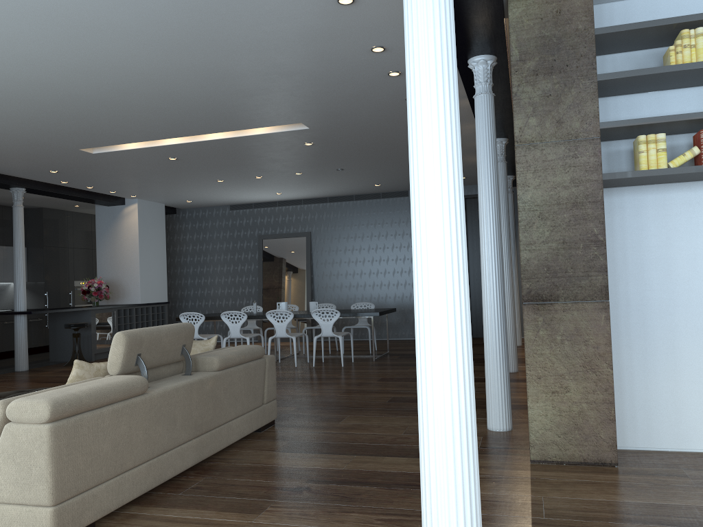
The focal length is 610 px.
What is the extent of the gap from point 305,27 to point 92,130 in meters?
3.57

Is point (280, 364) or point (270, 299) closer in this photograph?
point (280, 364)

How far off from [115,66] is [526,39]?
10.5 feet

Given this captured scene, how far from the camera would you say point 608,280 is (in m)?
4.08

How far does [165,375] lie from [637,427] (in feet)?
10.3

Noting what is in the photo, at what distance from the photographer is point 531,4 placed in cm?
386

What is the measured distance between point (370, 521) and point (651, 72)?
304 cm

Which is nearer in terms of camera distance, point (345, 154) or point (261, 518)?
point (261, 518)

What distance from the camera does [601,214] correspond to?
3.72 meters

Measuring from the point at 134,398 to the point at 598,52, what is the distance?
3.64 meters

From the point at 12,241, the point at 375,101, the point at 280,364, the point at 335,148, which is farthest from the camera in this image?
the point at 12,241

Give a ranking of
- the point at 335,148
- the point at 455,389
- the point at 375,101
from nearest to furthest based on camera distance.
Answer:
the point at 455,389
the point at 375,101
the point at 335,148

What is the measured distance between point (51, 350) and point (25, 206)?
3419mm

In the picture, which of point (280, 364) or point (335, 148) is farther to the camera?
point (280, 364)

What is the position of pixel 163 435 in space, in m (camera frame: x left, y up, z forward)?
(1.11, -1.01, 3.57)

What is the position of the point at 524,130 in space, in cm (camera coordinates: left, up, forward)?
(-109, 84, 386)

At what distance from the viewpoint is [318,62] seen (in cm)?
500

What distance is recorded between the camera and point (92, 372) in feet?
11.7

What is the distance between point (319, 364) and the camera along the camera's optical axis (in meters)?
8.90

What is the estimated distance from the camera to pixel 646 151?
371cm

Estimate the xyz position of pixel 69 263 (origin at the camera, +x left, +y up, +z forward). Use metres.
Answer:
(6.11, -0.01, 13.21)

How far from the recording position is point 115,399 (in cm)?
319

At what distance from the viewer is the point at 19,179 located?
951cm
